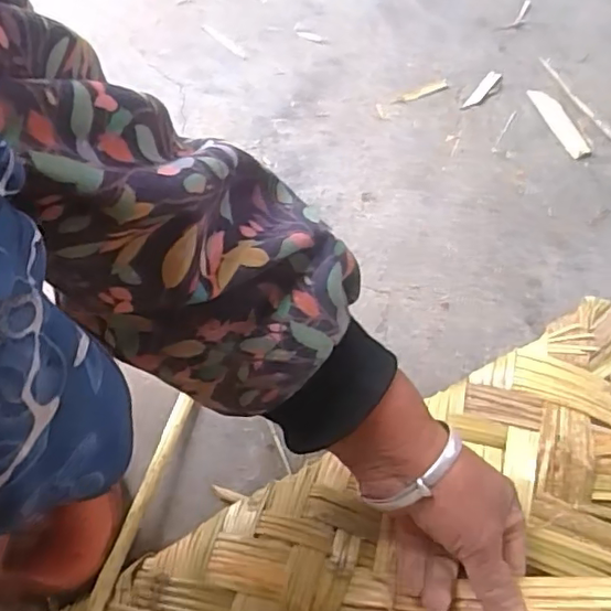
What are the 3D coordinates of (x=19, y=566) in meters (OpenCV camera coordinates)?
(-0.178, 0.162, 0.394)

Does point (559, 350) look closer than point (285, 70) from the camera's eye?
Yes

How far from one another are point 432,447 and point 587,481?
148mm

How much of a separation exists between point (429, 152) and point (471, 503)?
1.010 feet

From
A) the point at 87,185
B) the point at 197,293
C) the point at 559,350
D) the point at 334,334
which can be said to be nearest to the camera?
the point at 87,185

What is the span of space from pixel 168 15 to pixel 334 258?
0.402m

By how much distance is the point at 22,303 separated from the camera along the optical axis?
0.137m

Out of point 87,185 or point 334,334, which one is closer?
point 87,185

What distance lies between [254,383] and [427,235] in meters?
0.256

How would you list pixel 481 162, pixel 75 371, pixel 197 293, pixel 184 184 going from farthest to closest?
pixel 481 162
pixel 197 293
pixel 184 184
pixel 75 371

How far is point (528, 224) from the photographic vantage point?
510mm

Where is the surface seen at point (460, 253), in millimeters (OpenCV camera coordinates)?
(122, -41, 499)

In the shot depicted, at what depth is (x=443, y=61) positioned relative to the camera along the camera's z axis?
1.858ft

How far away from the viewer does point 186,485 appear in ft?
1.428

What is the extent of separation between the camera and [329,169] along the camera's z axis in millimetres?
527

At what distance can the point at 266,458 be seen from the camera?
44.3cm

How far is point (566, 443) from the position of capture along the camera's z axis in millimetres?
425

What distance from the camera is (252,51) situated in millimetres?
564

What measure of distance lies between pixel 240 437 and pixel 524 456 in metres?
0.194

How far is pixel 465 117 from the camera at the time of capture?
55.2cm

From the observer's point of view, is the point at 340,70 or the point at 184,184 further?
the point at 340,70

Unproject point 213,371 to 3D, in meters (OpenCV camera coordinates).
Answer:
(-0.044, 0.031, 0.300)

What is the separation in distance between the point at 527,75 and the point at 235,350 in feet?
1.386
